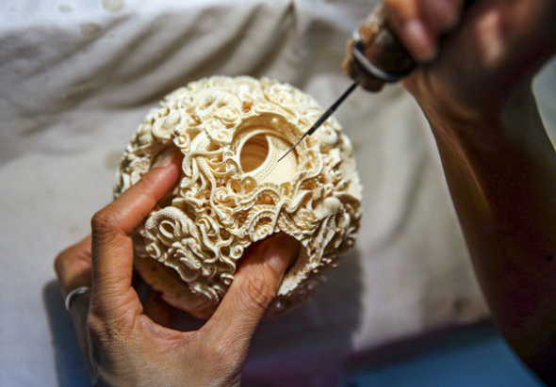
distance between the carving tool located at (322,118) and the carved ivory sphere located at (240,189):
1.9 inches.
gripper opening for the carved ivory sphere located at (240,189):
4.5 inches.
